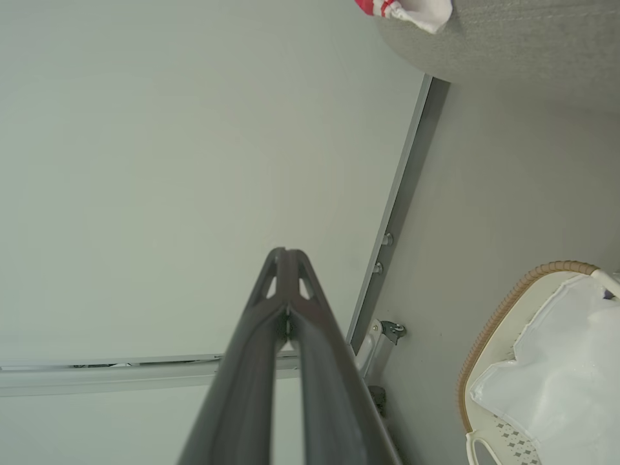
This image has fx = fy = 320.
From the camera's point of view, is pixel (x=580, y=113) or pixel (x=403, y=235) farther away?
pixel (x=403, y=235)
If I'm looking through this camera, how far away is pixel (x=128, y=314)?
about 793 millimetres
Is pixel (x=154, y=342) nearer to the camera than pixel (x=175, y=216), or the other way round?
pixel (x=175, y=216)
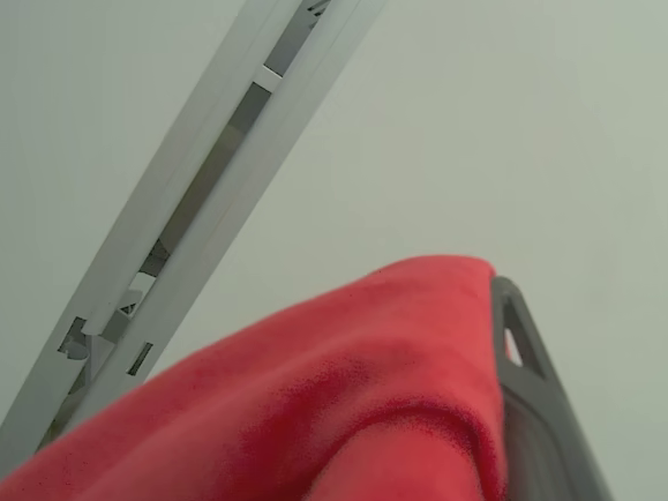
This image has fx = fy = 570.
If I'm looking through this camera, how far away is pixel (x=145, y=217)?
about 558 millimetres
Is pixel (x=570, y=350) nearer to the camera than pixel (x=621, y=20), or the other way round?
pixel (x=621, y=20)
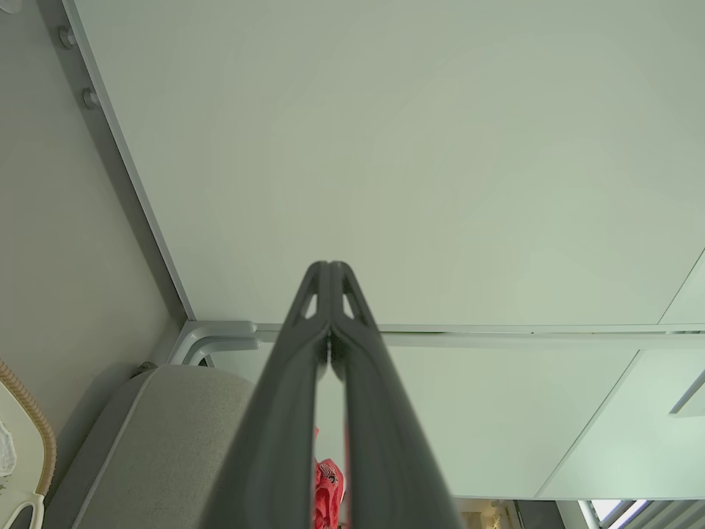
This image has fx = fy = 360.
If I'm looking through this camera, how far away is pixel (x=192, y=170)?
about 705 millimetres
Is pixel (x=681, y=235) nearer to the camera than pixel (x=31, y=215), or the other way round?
pixel (x=31, y=215)
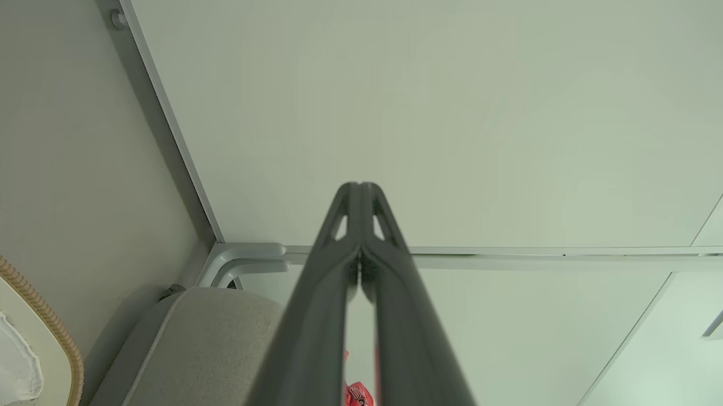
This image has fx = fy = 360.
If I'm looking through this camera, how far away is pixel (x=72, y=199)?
about 601 millimetres
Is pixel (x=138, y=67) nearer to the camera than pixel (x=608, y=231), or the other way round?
pixel (x=138, y=67)
